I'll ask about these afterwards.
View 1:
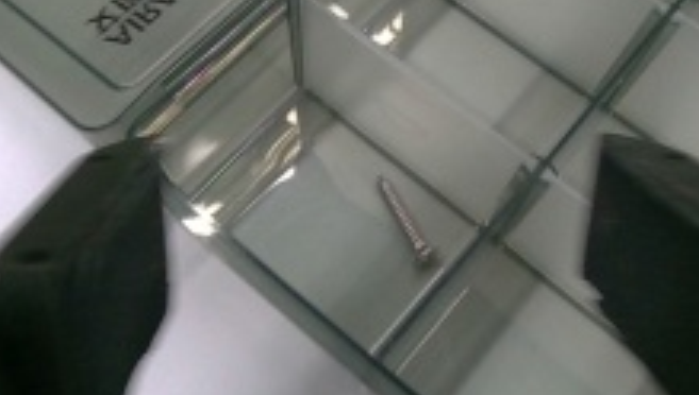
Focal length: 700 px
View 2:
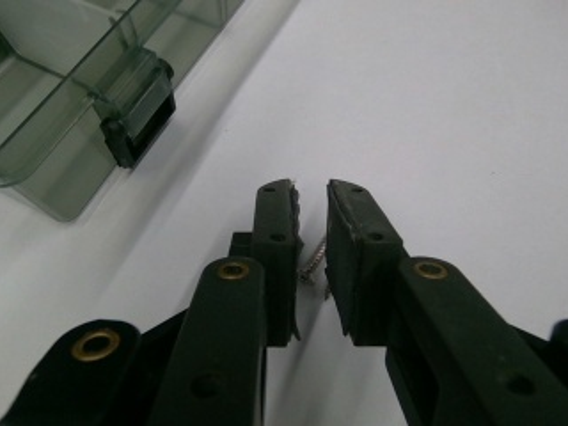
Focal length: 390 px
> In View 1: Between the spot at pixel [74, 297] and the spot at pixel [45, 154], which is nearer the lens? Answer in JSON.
{"value": "spot at pixel [74, 297]"}
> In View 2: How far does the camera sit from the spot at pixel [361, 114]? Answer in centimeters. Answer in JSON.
{"value_cm": 14.2}
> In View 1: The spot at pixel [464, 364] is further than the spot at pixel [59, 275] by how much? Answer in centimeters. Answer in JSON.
{"value_cm": 9.2}
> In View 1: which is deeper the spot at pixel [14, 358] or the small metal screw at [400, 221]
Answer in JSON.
{"value": "small metal screw at [400, 221]"}
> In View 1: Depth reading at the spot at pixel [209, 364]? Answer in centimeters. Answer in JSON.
{"value_cm": 15.8}
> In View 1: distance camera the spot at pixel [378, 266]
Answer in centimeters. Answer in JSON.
{"value_cm": 16.5}
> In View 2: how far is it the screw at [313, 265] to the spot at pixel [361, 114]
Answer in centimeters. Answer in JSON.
{"value_cm": 6.2}
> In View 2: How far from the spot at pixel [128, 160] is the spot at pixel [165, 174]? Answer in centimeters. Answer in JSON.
{"value_cm": 1.3}
